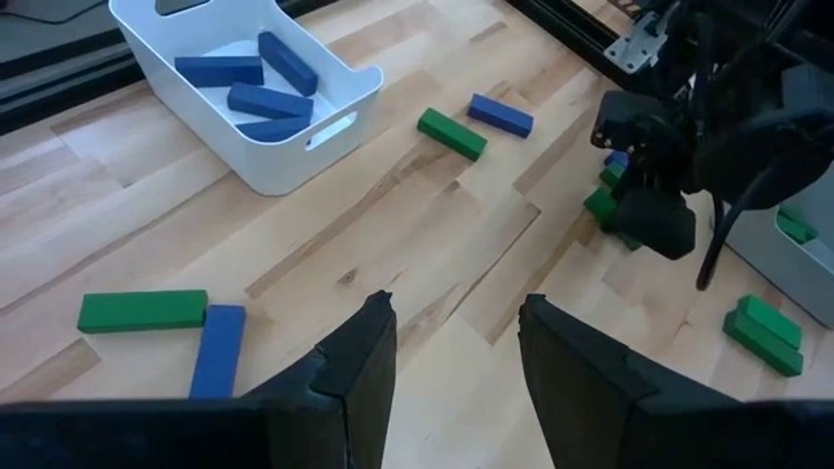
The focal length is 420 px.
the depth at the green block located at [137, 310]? It's roughly 28.7 centimeters from the lens.
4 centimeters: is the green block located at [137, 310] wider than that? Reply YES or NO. NO
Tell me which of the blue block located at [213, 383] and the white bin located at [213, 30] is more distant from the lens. My answer is the white bin.
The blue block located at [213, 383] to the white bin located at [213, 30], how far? Straight line: 33.4 centimeters.
